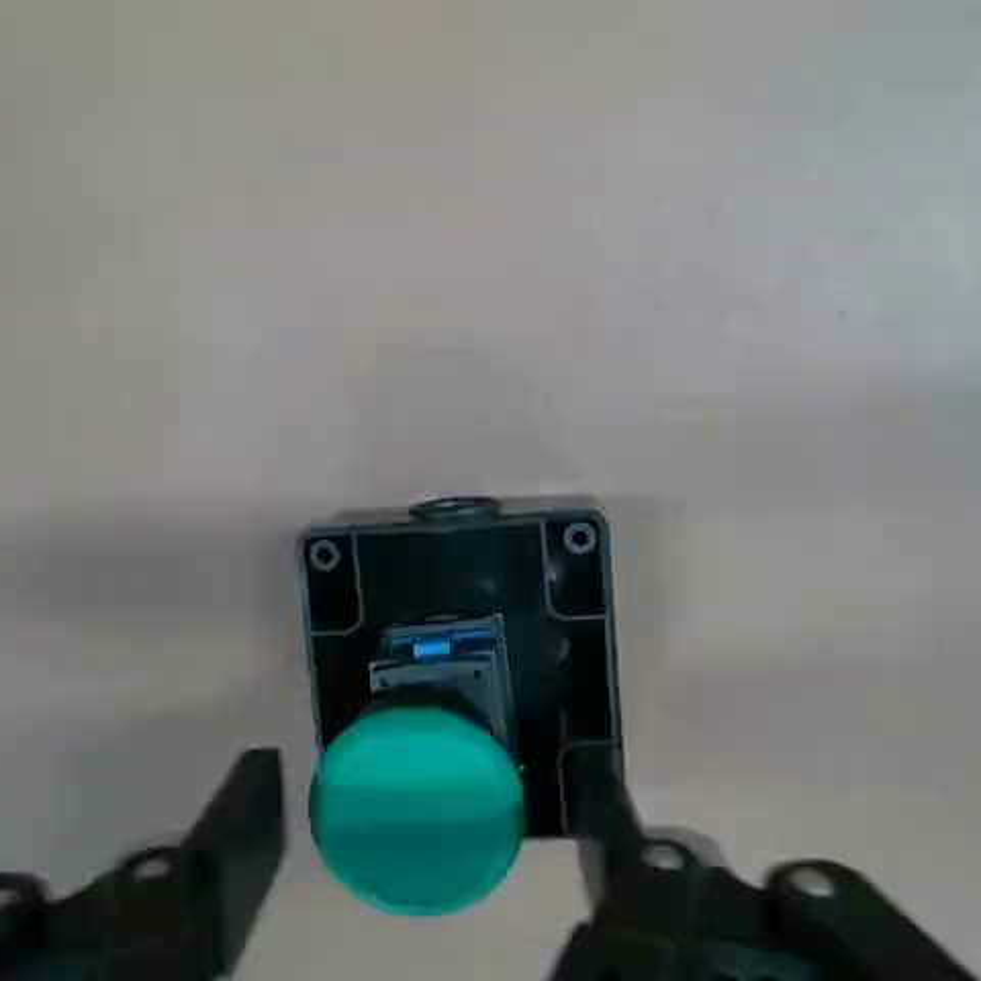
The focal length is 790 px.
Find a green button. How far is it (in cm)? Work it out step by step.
Location: (417, 796)
Opposite edges: (311, 811), (522, 811)
Span in pixels = 522 - 311 = 211 px
Physical span: about 3.6 cm
Depth = focal length * physical span / span in pixels = 790 * 3.6 / 211 = 13.5 cm
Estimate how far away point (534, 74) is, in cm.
19.6
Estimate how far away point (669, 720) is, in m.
0.211
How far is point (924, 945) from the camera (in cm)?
8.7
